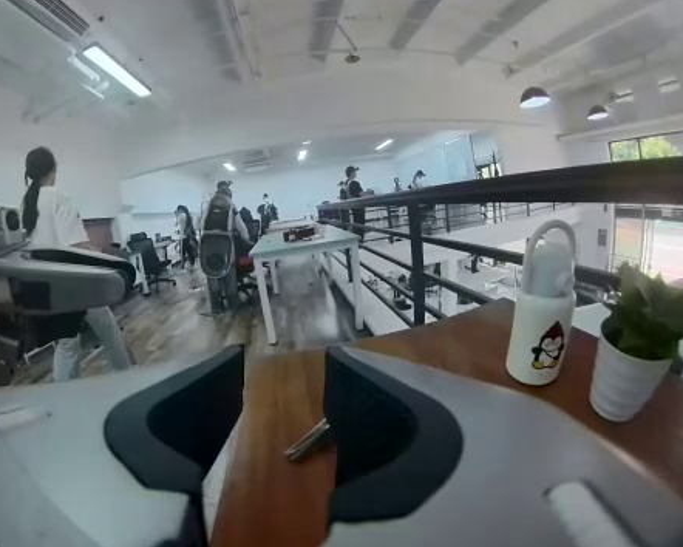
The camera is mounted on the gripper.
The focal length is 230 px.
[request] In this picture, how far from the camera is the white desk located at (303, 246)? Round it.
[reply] roughly 5 ft
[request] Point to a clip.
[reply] (311, 441)
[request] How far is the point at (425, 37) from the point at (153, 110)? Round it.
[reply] roughly 16 ft
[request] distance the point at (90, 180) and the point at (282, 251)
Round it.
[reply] roughly 12 ft
